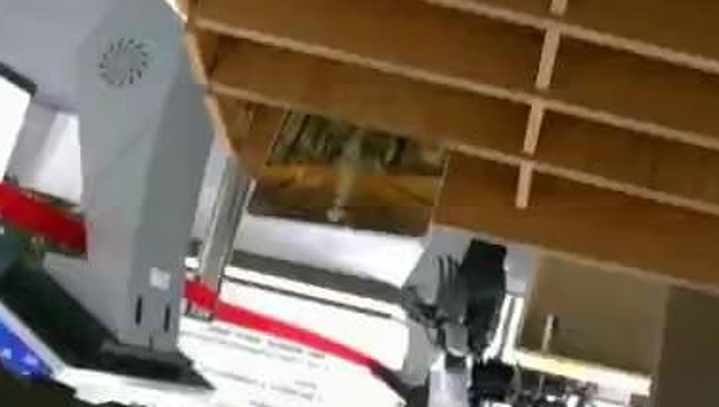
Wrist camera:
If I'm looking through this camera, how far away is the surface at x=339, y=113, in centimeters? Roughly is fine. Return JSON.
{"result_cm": 26}
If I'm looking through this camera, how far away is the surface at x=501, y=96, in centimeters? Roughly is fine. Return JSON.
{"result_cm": 23}
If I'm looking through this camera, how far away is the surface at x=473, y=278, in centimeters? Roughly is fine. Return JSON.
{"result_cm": 213}
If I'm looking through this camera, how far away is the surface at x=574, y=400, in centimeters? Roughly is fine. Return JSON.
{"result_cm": 441}
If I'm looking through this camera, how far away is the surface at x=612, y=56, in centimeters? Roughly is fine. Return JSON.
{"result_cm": 23}
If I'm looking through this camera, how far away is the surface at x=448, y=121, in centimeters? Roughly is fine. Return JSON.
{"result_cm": 25}
